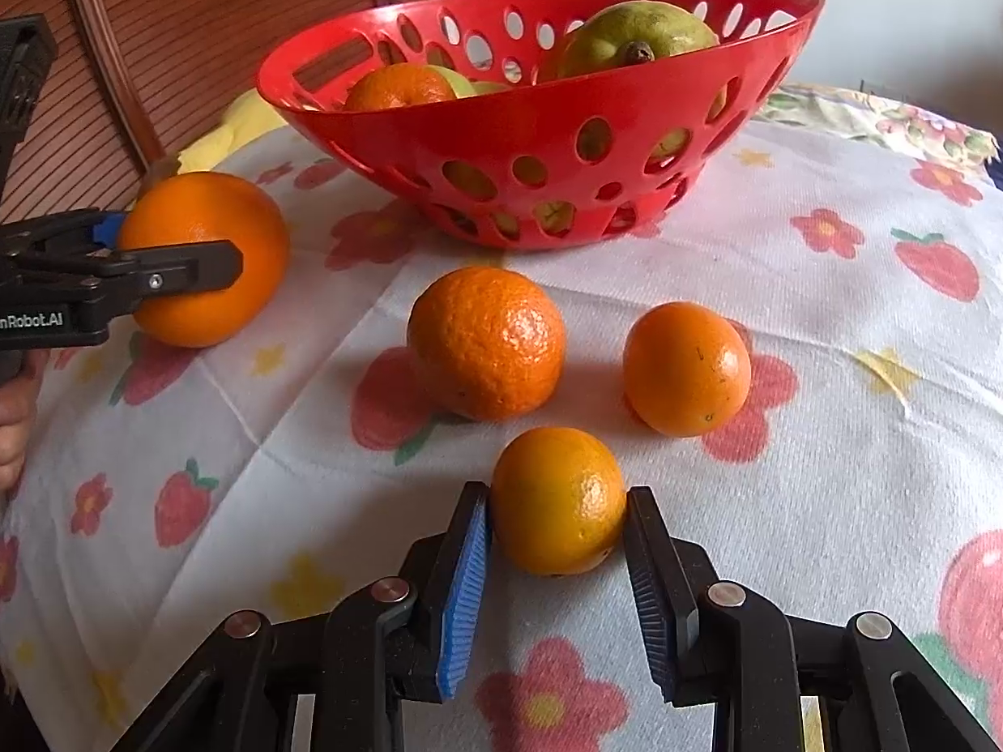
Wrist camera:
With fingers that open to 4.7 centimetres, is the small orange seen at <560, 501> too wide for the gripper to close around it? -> No.
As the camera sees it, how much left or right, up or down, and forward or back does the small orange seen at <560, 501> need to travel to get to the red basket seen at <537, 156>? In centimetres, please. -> Left: 0.6 centimetres / up: 8.8 centimetres / forward: 2.8 centimetres.
